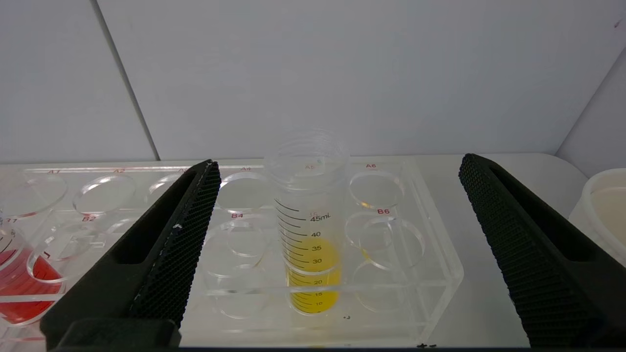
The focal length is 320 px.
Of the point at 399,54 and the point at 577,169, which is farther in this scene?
the point at 577,169

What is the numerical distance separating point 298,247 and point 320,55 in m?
0.170

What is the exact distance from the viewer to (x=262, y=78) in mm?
255

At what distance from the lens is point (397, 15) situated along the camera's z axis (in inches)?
8.98

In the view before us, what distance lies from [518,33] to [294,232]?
9.46 inches

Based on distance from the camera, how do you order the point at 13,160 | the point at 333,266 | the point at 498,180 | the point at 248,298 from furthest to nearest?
1. the point at 13,160
2. the point at 248,298
3. the point at 333,266
4. the point at 498,180

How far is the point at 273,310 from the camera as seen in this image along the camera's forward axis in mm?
189

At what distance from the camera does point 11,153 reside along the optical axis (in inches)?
11.53

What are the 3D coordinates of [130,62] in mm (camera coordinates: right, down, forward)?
(-141, -90, 241)

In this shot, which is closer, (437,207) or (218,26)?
(218,26)

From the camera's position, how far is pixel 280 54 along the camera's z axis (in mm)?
243

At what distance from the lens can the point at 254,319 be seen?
0.614 feet

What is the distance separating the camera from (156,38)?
0.757ft

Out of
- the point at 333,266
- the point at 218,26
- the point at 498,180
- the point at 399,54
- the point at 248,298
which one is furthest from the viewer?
the point at 399,54

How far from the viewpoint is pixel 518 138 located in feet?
1.007

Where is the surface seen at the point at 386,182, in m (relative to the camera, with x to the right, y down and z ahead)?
(0.055, 0.001, 0.249)

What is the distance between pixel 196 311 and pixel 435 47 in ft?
0.822

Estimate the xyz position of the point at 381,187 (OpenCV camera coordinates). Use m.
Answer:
(0.051, 0.006, 0.245)

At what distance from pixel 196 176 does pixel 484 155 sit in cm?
29.6

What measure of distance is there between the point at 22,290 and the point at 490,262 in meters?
0.271

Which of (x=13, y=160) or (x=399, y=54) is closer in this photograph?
(x=399, y=54)

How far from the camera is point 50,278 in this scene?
0.529 ft
